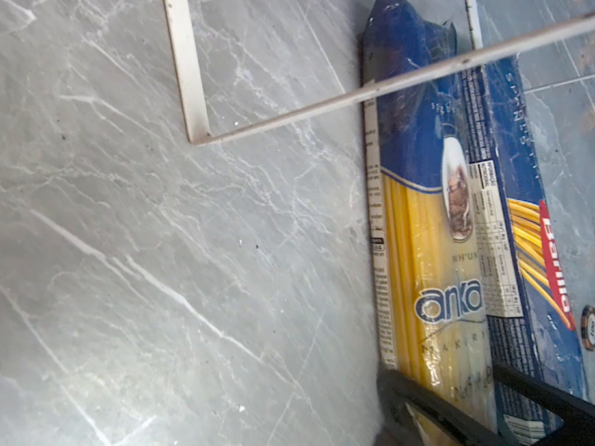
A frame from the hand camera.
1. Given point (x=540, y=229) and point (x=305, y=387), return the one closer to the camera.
point (x=305, y=387)
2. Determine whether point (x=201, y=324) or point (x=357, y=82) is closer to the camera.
point (x=201, y=324)
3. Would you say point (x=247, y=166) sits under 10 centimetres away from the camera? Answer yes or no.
no
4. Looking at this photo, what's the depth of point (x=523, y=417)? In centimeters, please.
32.7 centimetres
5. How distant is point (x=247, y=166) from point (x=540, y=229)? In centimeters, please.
22.3 centimetres
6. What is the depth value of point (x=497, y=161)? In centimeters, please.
33.1 centimetres
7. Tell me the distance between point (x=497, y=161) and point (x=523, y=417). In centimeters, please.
14.9 centimetres
